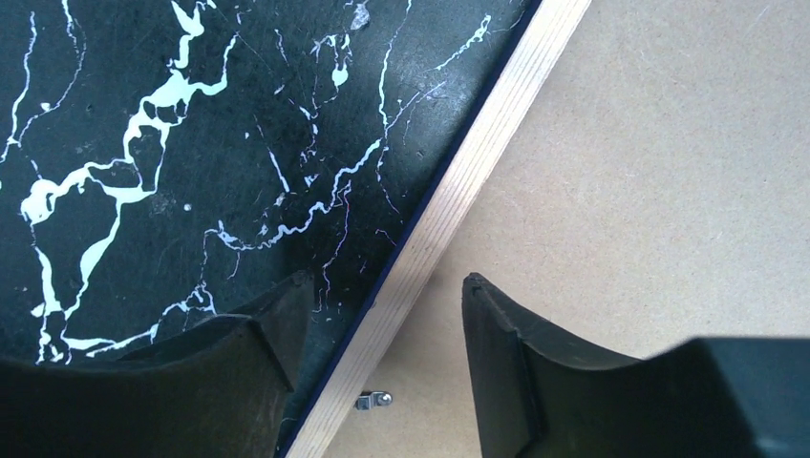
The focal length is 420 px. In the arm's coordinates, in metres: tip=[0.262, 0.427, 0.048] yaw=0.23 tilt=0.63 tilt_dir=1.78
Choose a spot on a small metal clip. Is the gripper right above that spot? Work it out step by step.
Small metal clip: at (373, 400)
Where the gripper would land: (384, 269)
Gap right in the picture ≈ -0.008 m
Gap up in the picture ≈ -0.068 m
Picture right, in the arm's axes = (cos(yaw), sin(yaw)) = (cos(0.23), sin(0.23)) = (0.974, 0.228)
Picture up, in the arm's axes = (-sin(yaw), cos(yaw)) = (-0.228, 0.974)
Move = gap right × picture right + gap up × picture up = -0.008 × (0.974, 0.228) + (-0.068) × (-0.228, 0.974) = (0.008, -0.068) m
Goal = tip + move = (0.262, 0.427) + (0.008, -0.068) = (0.270, 0.359) m
Length of the move = √(0.008² + (-0.068)²) = 0.068 m
Lined up (within 0.02 m)? 0.068 ≥ 0.02, so no
